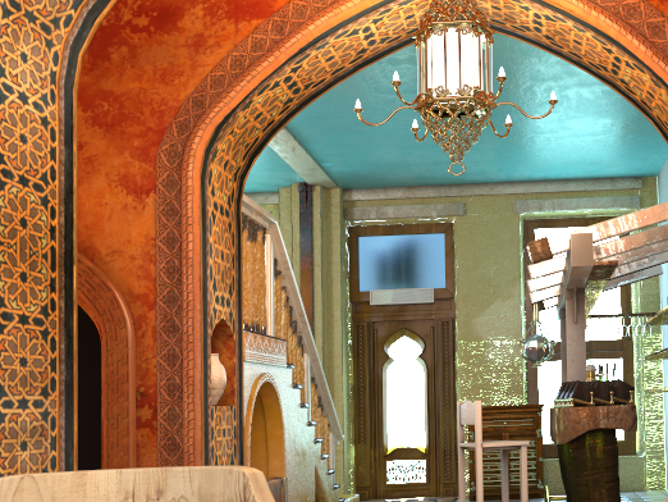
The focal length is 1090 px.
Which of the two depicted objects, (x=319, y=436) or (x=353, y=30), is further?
(x=319, y=436)

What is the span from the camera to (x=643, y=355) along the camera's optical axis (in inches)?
583

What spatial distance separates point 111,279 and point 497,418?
7.68m

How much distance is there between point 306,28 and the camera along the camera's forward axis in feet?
26.3

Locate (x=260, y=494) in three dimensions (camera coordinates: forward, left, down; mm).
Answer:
(2073, 129, 460)

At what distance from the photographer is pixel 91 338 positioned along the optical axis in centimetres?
892

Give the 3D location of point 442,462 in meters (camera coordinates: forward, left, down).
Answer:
(15.23, -1.56, 3.00)

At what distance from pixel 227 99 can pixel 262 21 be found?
24.8 inches

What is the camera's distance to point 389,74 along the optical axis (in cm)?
1058

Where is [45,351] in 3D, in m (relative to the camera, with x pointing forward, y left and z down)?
(5.54, 1.36, 0.50)

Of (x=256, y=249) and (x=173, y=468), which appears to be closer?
(x=173, y=468)

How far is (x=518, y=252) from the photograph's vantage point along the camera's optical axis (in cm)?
1535

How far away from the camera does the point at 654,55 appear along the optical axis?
24.7ft

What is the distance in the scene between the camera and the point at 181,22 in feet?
27.1

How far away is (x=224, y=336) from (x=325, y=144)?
16.2 ft

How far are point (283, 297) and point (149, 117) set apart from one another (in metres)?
3.26

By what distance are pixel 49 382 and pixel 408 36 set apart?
15.0ft

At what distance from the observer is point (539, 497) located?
1429 centimetres

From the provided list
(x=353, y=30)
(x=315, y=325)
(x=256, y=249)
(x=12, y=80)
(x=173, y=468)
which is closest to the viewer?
(x=173, y=468)

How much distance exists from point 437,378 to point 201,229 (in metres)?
8.02

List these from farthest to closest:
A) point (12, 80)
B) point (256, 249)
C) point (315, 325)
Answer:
1. point (315, 325)
2. point (256, 249)
3. point (12, 80)

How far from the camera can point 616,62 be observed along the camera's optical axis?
815cm

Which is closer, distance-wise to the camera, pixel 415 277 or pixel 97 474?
pixel 97 474
